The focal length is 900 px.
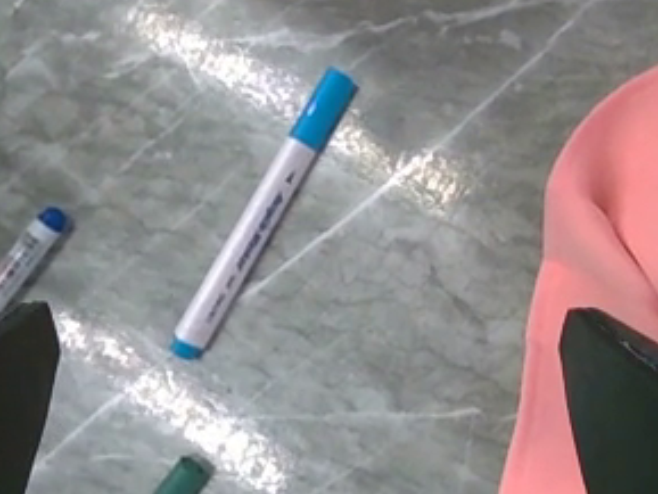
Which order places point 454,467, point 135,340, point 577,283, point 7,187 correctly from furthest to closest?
point 7,187 → point 135,340 → point 454,467 → point 577,283

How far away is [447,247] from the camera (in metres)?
0.323

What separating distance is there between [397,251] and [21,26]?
0.639 feet

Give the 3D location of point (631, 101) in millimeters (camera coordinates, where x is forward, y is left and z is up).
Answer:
(290, -99, 48)

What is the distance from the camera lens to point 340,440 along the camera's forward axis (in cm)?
32.6

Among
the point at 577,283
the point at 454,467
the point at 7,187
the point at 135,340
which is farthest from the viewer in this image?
the point at 7,187

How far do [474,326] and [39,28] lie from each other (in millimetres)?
224

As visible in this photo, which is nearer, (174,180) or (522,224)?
(522,224)

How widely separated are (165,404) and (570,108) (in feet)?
0.615

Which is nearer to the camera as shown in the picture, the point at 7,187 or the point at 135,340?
the point at 135,340

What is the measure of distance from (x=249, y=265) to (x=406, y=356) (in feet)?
0.224

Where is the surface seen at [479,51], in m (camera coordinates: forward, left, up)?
(0.328, -0.055, 0.072)

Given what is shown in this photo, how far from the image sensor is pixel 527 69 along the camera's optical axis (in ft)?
1.058

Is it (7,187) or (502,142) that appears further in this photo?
(7,187)

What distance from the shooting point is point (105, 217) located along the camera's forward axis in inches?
14.29

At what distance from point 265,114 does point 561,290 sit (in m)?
0.132

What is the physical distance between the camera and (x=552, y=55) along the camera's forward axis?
320mm

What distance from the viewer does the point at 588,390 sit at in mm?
136

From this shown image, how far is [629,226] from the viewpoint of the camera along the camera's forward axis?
0.944 ft

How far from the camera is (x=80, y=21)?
14.84 inches

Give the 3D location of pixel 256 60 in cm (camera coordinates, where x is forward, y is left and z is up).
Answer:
(35.2, 2.9, 7.4)

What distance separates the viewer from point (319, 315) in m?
0.334

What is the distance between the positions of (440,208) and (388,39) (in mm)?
68
